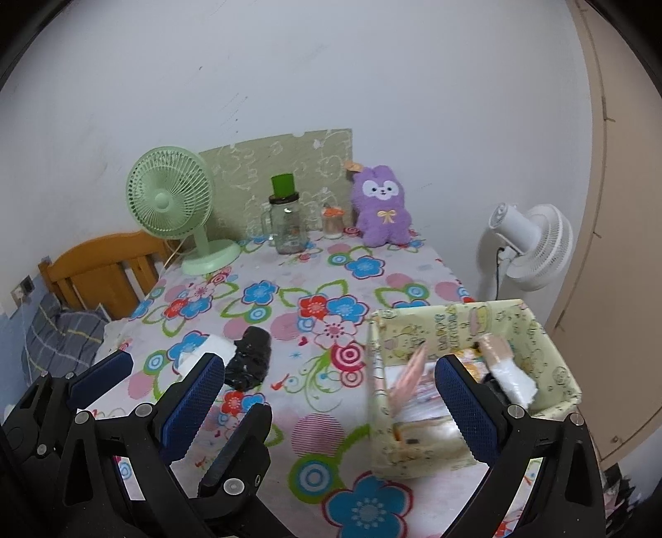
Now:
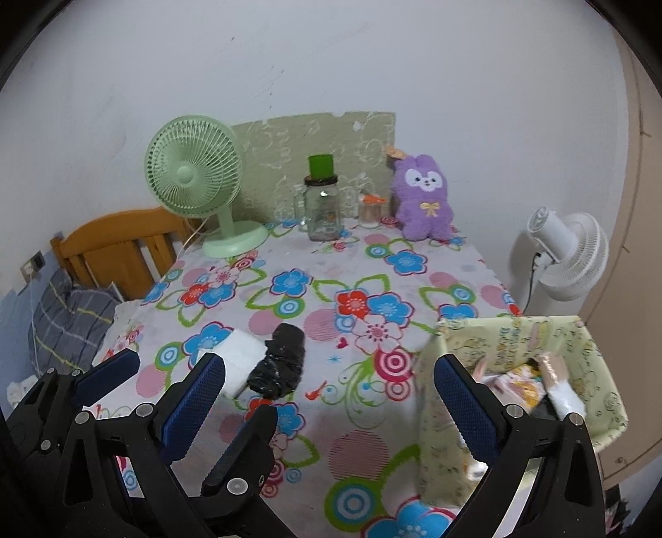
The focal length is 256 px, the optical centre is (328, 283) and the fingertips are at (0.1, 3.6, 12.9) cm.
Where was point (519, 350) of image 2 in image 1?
[460, 335]
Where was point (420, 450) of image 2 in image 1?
[372, 429]
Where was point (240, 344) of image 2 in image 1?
[216, 347]
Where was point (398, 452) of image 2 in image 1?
[352, 431]
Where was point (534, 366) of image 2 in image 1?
[476, 348]
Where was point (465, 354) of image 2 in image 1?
[405, 341]
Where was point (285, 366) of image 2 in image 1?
[252, 361]
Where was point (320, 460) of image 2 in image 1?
[284, 440]
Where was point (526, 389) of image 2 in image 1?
[466, 369]
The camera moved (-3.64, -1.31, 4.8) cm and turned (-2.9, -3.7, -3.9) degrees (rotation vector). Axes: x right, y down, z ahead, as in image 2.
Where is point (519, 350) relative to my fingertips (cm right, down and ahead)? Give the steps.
Match in image 1: (460, 335)
Lens distortion: too large to triangulate
Depth by eye: about 20.8 cm
Right of the camera: about 20.1 cm
Down from the camera: about 7.0 cm
From the fingertips = (right, down, depth) - fingertips = (20.1, 7.0, 20.8) - (0.1, 3.6, 12.9) = (20.0, 3.4, 7.9) cm
Would closing now pinch that exact spot? no
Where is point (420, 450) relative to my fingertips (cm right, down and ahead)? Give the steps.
Match in image 1: (372, 429)
Lens distortion: too large to triangulate
Depth by eye: about 18.7 cm
Right of the camera: about 8.4 cm
Down from the camera: about 15.3 cm
From the fingertips = (right, down, depth) - fingertips = (8.4, 15.3, 18.7) - (0.1, 3.6, 12.9) = (8.3, 11.7, 5.8) cm
Would closing now pinch that exact spot? no
